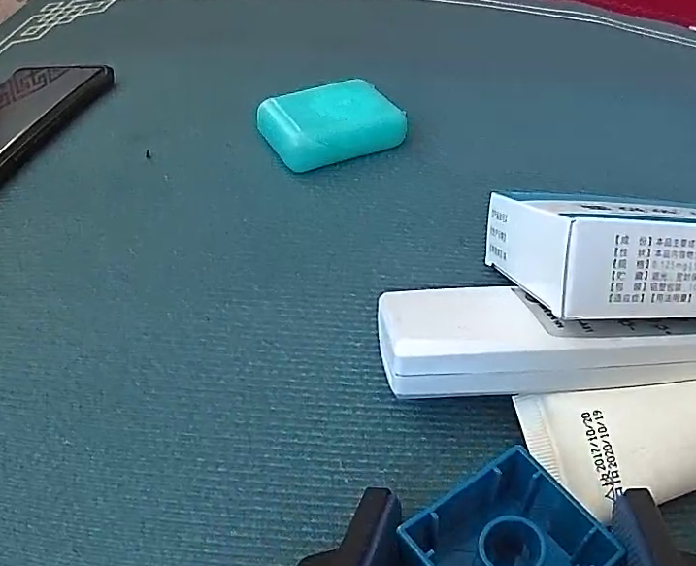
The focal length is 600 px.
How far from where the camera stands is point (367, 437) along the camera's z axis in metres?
0.14

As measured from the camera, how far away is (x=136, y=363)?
15.5 cm

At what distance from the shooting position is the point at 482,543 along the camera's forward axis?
97 mm

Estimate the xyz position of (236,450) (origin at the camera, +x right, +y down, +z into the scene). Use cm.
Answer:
(-2.8, 3.8, 13.7)

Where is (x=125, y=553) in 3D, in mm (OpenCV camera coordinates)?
(-52, 56, 117)

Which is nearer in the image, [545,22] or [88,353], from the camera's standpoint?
[88,353]

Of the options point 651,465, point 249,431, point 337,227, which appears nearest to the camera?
point 651,465

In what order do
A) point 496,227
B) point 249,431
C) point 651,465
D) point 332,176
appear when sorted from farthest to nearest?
point 332,176 → point 496,227 → point 249,431 → point 651,465

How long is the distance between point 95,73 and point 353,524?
26.1 centimetres

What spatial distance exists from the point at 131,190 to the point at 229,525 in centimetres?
13.7

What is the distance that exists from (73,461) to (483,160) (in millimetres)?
182

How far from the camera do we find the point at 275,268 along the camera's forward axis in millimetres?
183

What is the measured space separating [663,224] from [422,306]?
61 mm

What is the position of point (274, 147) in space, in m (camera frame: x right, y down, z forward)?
(-0.030, -0.052, 0.224)

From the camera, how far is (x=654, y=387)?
0.13 m

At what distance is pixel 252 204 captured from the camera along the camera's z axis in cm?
20.6

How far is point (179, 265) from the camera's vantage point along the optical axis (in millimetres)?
184

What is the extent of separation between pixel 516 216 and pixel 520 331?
0.104 feet

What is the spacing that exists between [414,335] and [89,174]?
16.0 centimetres

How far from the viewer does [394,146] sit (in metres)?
0.23

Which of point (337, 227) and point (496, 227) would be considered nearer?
point (496, 227)

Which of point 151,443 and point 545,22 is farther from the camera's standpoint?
point 545,22

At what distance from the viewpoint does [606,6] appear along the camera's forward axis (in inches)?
42.16
